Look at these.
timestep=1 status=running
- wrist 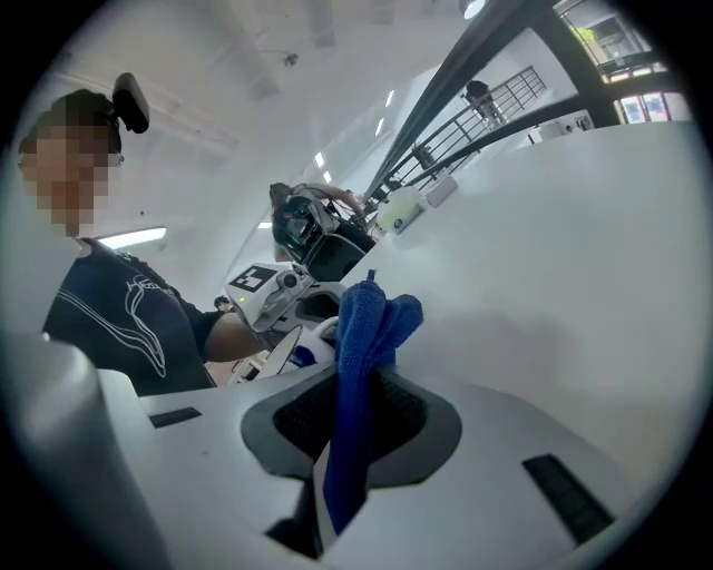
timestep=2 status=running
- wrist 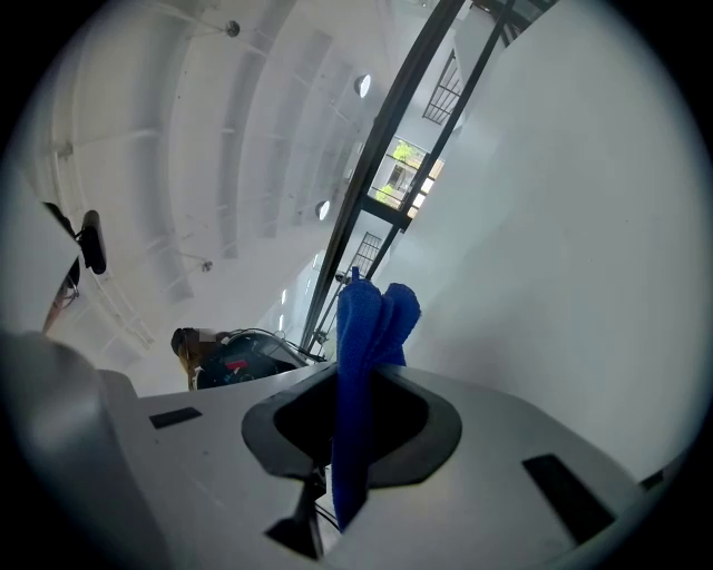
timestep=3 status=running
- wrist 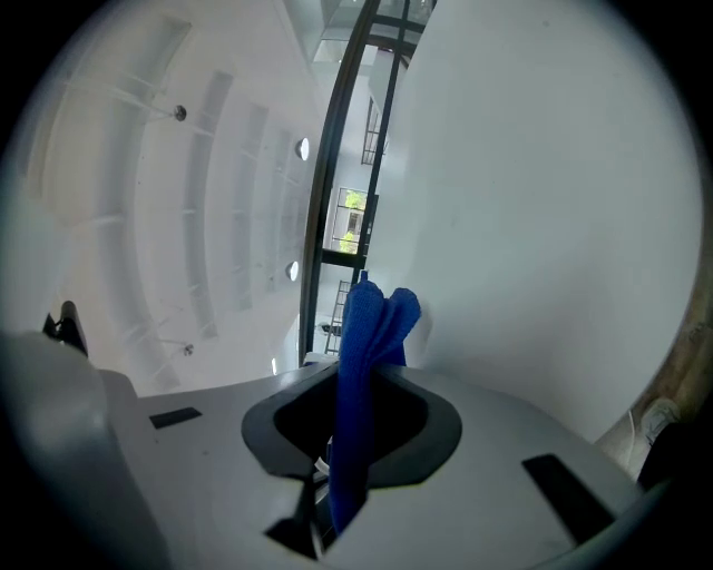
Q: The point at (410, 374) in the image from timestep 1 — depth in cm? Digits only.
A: 8.2
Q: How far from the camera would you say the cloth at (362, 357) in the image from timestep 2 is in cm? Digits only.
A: 9.0
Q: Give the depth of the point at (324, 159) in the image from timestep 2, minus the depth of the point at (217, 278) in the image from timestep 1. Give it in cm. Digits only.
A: 121.9
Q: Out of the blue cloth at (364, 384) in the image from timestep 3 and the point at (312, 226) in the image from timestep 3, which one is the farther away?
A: point at (312, 226) in the image from timestep 3
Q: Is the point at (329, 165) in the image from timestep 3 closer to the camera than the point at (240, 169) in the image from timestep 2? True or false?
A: True.
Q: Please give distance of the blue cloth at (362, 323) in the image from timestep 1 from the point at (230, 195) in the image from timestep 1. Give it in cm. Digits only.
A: 388.8
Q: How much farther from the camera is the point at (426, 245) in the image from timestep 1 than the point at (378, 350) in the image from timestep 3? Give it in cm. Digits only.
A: 19.2
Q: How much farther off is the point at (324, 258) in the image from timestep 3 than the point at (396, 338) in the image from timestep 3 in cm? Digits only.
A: 65.1
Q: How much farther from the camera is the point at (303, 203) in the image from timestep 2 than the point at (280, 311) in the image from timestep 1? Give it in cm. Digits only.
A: 490.8
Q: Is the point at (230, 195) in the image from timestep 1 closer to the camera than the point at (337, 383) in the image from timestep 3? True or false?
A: False.
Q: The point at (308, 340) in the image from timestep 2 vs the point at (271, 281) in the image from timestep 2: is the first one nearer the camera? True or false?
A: True.
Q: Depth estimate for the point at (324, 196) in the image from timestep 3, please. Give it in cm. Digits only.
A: 64.2
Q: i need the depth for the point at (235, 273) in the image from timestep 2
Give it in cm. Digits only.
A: 336.4
